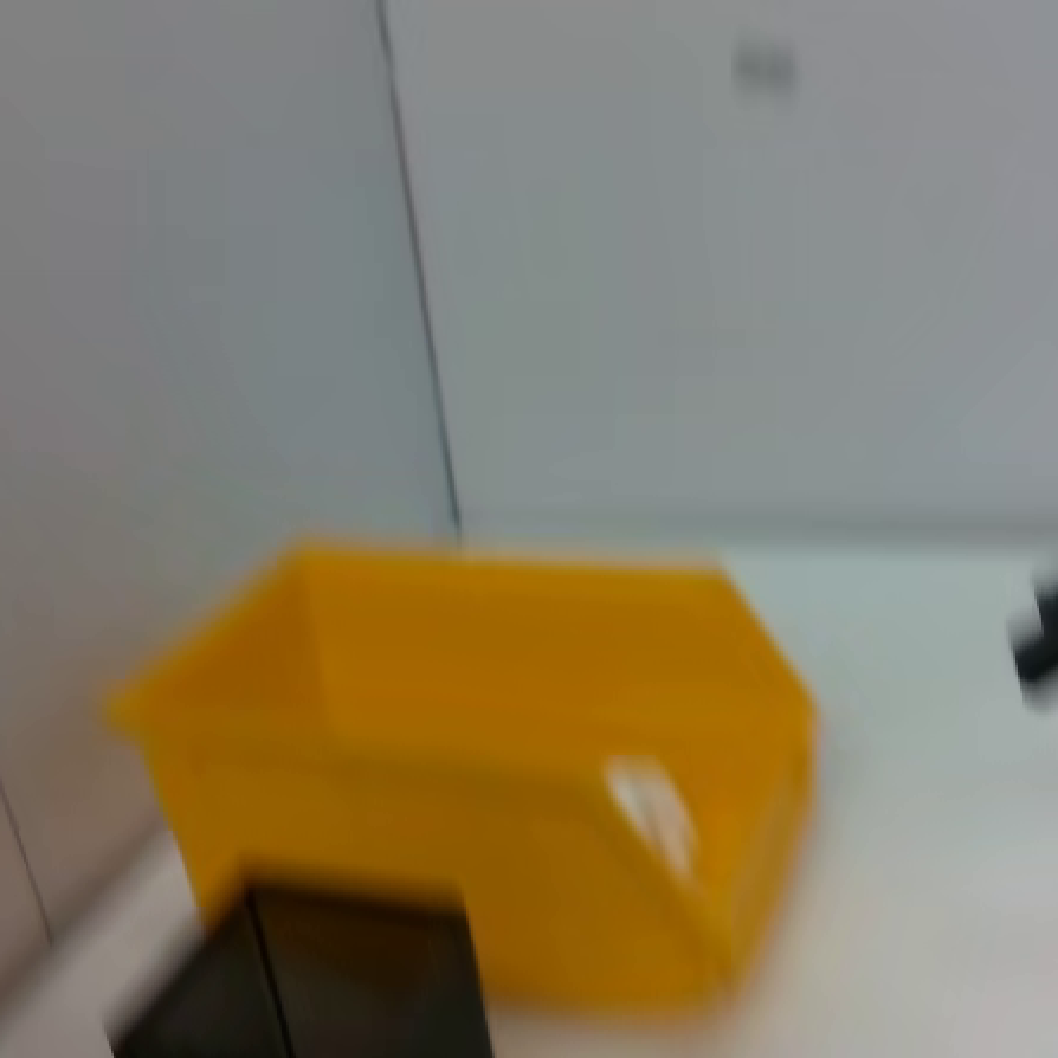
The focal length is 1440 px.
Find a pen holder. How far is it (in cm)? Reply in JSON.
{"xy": [318, 1009], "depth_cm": 41.5}
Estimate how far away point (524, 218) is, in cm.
80.5
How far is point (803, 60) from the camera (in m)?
0.71
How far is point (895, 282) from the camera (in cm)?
74.0
